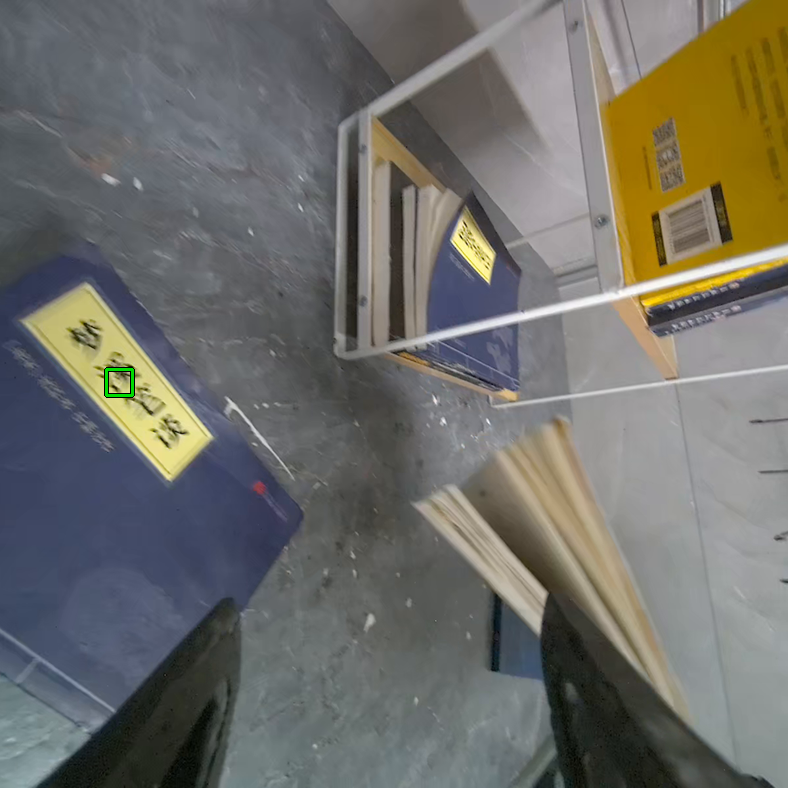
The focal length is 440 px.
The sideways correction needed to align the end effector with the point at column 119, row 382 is 129 mm to the left.
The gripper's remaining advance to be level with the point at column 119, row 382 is 127 mm.
